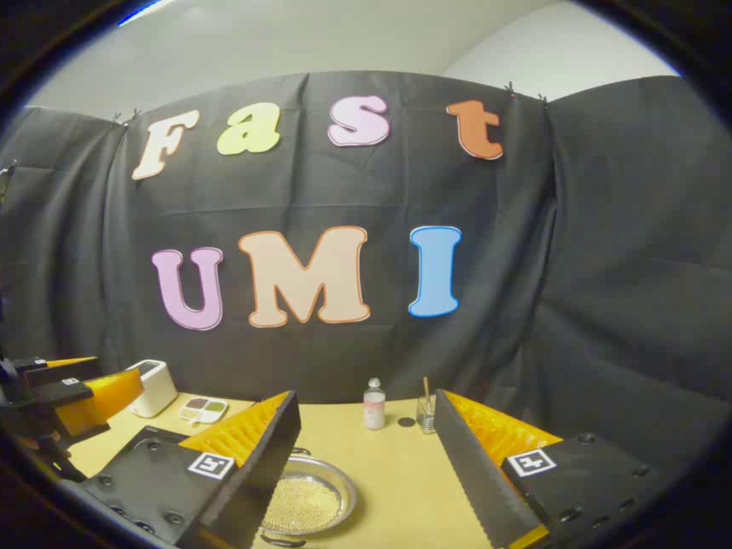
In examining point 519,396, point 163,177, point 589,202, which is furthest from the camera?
point 519,396

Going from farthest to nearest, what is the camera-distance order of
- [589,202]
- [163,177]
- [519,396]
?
[519,396] > [163,177] > [589,202]

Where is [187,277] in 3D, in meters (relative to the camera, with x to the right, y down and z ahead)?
(-0.572, 0.005, 0.738)

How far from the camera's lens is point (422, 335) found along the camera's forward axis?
32.08 inches

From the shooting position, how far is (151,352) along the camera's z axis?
29.64 inches

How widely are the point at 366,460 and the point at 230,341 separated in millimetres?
574

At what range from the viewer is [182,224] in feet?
2.35

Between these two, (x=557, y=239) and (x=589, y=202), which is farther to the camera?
(x=557, y=239)

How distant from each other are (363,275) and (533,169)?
0.71m

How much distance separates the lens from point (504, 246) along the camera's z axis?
0.77 metres

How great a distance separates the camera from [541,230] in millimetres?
768

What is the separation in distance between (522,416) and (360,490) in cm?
67.1

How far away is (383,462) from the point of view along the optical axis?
52.1cm

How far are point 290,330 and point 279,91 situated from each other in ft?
2.99

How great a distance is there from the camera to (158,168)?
0.69 meters

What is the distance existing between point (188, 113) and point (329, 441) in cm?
133.5

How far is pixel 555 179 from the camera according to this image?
2.368 feet

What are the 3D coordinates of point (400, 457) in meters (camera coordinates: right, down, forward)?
(0.086, 0.522, 0.534)

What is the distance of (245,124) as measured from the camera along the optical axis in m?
0.70

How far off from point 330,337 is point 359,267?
254mm

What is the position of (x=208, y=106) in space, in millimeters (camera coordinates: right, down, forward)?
(-568, -699, 672)

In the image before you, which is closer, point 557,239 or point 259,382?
point 557,239
